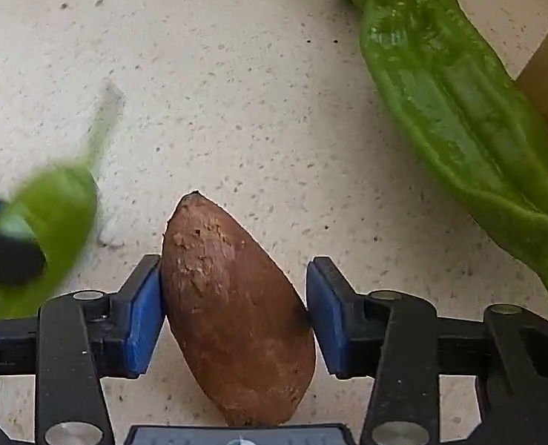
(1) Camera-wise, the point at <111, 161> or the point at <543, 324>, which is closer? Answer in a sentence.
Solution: Comparing how far the point at <111, 161> and the point at <543, 324> are from the camera, the nearer is the point at <543, 324>.
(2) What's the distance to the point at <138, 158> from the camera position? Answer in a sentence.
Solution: The distance between the camera and the point at <138, 158> comes out to 232 mm.
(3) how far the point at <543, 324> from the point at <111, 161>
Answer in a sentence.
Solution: The 3D distance between the point at <543, 324> and the point at <111, 161> comes to 193 mm.
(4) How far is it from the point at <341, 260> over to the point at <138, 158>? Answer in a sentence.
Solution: The point at <341, 260> and the point at <138, 158> are 97 mm apart.
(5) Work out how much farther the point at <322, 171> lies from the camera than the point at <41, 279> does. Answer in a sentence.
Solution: Depth-wise, the point at <322, 171> exceeds the point at <41, 279> by 39 mm.
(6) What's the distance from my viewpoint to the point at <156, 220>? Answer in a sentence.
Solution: From the look of it, the point at <156, 220> is 217 mm from the camera.
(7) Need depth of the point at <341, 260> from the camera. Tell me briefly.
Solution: The point at <341, 260> is at a depth of 203 mm.
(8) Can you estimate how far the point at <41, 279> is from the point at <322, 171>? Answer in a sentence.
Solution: Taking depth into account, the point at <322, 171> and the point at <41, 279> are 116 mm apart.
